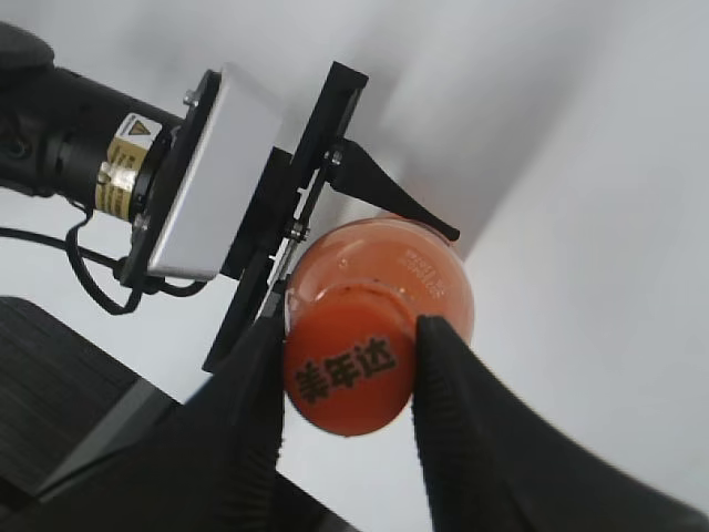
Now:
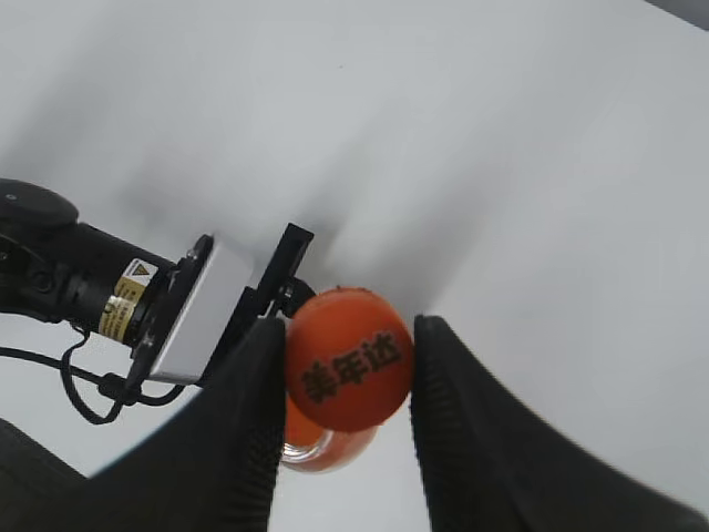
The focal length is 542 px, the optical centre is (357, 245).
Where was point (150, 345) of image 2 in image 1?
[145, 229]
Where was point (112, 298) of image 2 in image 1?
[105, 166]
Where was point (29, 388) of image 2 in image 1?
[51, 268]
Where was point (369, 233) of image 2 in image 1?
[439, 80]
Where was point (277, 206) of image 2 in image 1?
[319, 47]
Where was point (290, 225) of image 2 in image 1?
[336, 64]
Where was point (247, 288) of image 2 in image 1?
[277, 151]
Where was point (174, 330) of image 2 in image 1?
[175, 211]
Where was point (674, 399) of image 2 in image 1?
out of view
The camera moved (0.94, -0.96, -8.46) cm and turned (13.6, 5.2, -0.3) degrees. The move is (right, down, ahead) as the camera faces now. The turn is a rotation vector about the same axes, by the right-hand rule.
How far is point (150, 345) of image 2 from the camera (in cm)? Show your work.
Same point in image 1: (145, 229)
Lens distortion: small
Without the rotation = (145, 229) rotated by (-13.6, -5.2, 0.3) degrees = (80, 360)
Disparity in x = 80 − 150 = -70 px
Pixels from centre = 80 − 357 = -277 px
Depth = (focal length × move right − pixels from centre × move ahead) / disparity = (542 × 0.94 − (-277) × (-8.46)) / (-70) = (509.48 − 2343.42) / (-70) = -1833.94 / (-70) = 26.2 cm
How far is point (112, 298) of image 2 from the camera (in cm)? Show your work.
Same point in image 1: (105, 166)
Lens distortion: small
Without the rotation = (105, 166) rotated by (-13.6, -5.2, 0.3) degrees = (44, 293)
Disparity in x = 44 − 112 = -68 px
Pixels from centre = 44 − 357 = -313 px
Depth = (focal length × move right − pixels from centre × move ahead) / disparity = (542 × 0.94 − (-313) × (-8.46)) / (-68) = (509.48 − 2647.98) / (-68) = -2138.5 / (-68) = 31.4 cm
